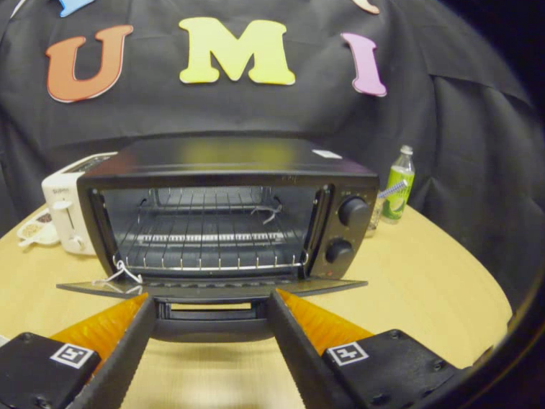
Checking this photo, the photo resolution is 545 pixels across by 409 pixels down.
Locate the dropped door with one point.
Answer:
(212, 290)

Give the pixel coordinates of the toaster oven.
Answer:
(221, 224)

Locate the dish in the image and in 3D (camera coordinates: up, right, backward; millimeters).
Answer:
(34, 231), at (-66, -476, -281)

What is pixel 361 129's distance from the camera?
0.74 meters

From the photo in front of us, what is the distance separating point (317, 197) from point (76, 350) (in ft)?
0.81

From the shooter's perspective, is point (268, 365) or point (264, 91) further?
point (264, 91)

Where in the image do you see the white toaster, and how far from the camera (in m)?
[69, 213], 0.246 m

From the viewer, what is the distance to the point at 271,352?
0.672ft

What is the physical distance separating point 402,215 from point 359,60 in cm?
61.9

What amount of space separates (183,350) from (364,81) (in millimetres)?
933

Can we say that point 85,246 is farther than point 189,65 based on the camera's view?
No

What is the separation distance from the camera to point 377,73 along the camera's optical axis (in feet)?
2.18

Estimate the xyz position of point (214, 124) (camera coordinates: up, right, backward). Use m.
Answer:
(0.253, -0.149, -0.585)

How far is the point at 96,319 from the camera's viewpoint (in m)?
0.08

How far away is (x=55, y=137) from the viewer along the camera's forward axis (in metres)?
0.43

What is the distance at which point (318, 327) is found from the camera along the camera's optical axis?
100 mm

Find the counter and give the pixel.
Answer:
[429, 296]

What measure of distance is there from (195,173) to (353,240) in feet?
0.66

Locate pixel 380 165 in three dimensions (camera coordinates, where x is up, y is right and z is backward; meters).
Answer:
(0.168, 0.429, -0.816)

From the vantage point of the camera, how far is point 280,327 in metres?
0.12

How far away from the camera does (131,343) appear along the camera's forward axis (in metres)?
0.07

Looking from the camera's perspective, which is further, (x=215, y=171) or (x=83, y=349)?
(x=215, y=171)
